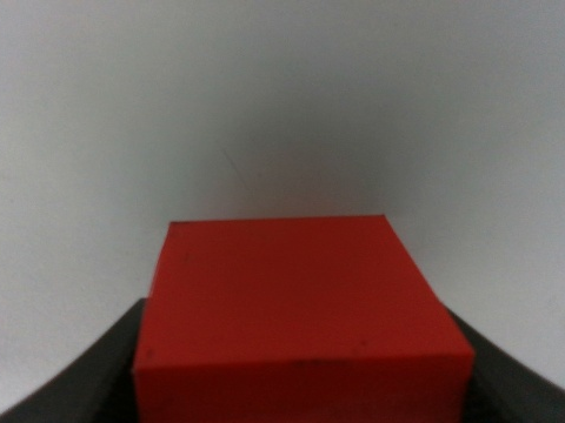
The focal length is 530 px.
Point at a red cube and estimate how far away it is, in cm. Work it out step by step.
Position in the image: (300, 333)
Edges: (143, 319), (451, 319)
Apparent size = 451 - 143 = 308 px
Physical size ≈ 5.5 cm
Distance = focal length × physical size / apparent size = 530 × 5.5 / 308 = 9.5 cm
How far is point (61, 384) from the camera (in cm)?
8.5
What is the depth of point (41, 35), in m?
0.123
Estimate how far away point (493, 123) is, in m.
0.133
